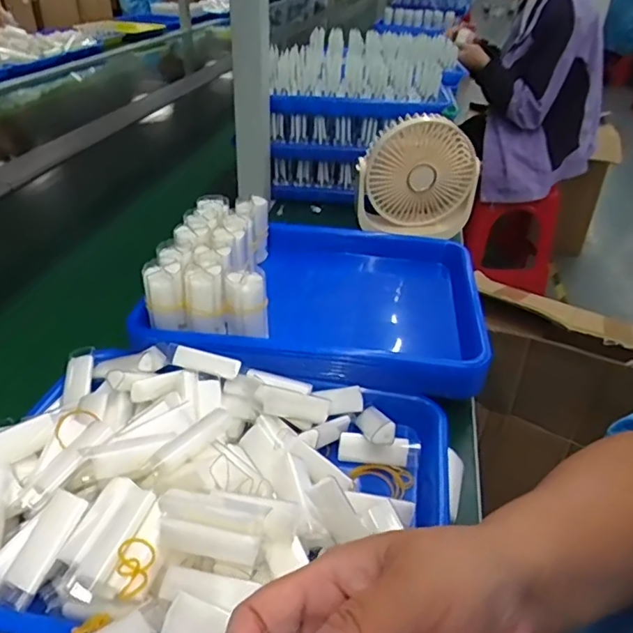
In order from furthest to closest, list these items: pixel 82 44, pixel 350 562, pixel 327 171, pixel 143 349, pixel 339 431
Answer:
1. pixel 82 44
2. pixel 327 171
3. pixel 143 349
4. pixel 339 431
5. pixel 350 562

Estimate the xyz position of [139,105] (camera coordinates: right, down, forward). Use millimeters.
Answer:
(-769, -914, 2326)

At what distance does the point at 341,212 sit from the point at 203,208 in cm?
30.3

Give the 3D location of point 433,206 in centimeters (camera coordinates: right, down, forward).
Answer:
(16.2, -15.3, 74.5)

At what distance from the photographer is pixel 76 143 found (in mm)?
2214

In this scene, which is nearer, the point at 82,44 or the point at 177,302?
the point at 177,302

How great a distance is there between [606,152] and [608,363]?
1.76 meters

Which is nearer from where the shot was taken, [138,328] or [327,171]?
[138,328]

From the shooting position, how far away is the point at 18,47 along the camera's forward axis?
158.2cm

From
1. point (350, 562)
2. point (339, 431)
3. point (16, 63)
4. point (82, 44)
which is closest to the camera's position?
point (350, 562)

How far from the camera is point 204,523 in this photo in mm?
306

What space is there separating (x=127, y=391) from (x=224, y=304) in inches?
4.35

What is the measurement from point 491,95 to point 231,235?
4.465 feet

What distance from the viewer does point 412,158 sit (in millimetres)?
690

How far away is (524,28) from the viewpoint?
1.29 meters

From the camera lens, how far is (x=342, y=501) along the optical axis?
327mm

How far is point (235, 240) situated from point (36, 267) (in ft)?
6.84

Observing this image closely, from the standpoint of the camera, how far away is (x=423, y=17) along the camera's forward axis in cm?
188.7

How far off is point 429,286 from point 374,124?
28.5 cm

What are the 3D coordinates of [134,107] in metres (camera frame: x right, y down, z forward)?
(-0.805, -0.925, 2.370)

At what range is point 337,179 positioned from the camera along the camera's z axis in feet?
2.85

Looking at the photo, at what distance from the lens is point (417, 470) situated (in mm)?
425

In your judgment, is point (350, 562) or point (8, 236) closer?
point (350, 562)
